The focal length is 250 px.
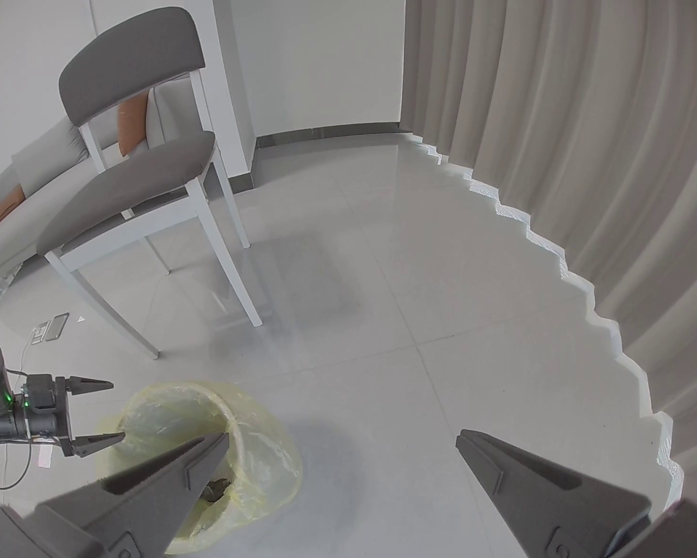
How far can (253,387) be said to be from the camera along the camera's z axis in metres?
0.533

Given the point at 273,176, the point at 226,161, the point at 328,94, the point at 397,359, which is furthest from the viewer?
the point at 328,94

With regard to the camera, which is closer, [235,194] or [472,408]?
[472,408]

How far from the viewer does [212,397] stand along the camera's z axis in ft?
0.932

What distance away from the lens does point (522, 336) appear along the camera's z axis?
611 millimetres

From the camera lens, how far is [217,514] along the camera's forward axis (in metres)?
0.185

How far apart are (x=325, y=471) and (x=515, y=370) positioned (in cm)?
52.6

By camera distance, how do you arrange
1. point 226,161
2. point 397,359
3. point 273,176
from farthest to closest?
point 273,176
point 226,161
point 397,359

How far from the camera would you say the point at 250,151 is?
1330 mm

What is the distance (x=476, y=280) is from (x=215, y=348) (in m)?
0.822

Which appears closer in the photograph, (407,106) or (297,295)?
(297,295)

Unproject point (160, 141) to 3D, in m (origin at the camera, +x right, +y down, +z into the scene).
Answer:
(-0.848, -0.663, 0.897)

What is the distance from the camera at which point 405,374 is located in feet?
1.806

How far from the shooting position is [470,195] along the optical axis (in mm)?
1187

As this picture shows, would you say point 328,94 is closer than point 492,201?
No

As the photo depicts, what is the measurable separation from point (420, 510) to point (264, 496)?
0.325 meters

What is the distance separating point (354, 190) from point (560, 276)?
97.3 centimetres

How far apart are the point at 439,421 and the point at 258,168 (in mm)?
1640

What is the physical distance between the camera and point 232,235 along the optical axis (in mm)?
971

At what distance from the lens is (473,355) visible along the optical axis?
22.77 inches

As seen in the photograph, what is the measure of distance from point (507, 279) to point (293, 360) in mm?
740

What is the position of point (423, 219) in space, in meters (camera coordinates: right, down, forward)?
(0.310, -0.249, 1.007)

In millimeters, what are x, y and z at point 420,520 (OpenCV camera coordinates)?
(147, 455, 327)
